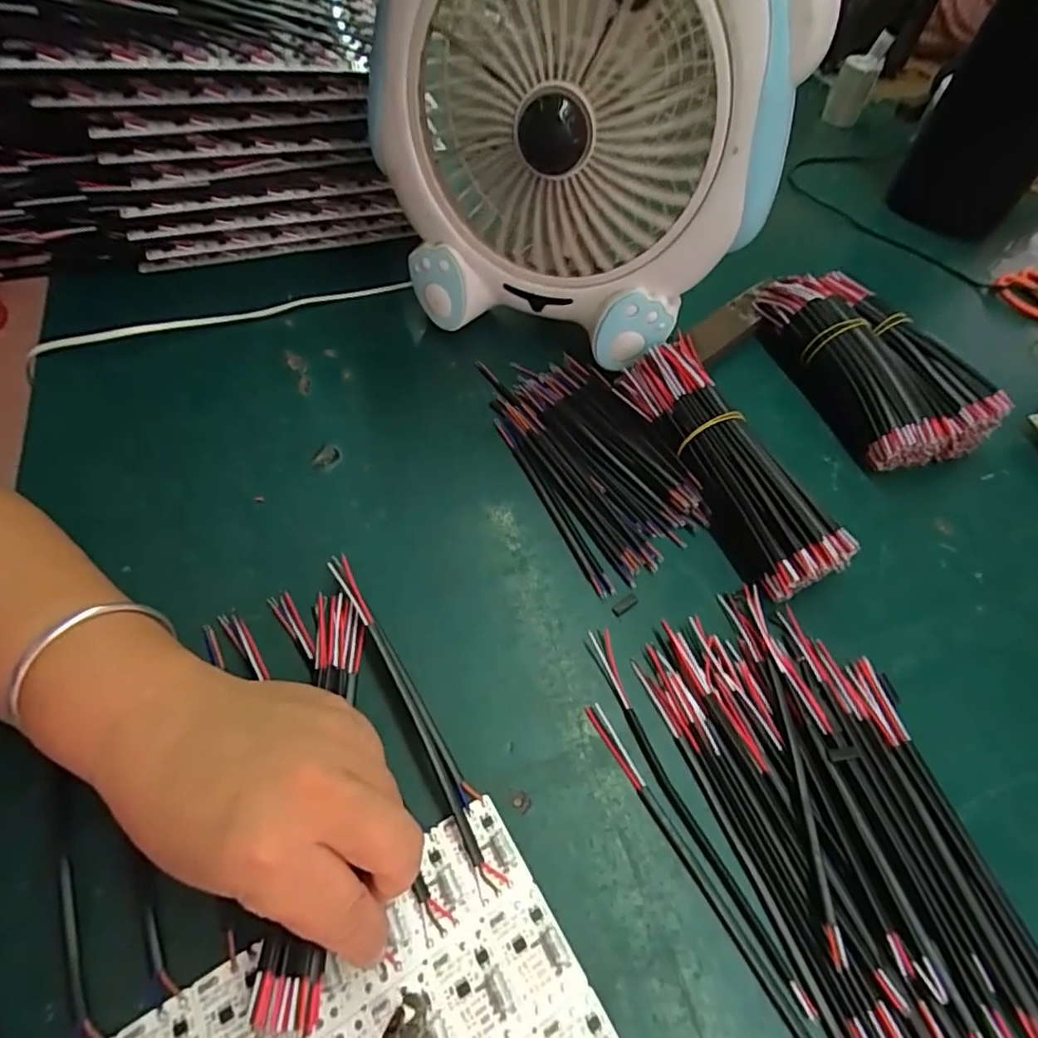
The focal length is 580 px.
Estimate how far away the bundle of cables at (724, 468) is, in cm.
36.1
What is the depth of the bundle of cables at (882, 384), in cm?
42.9
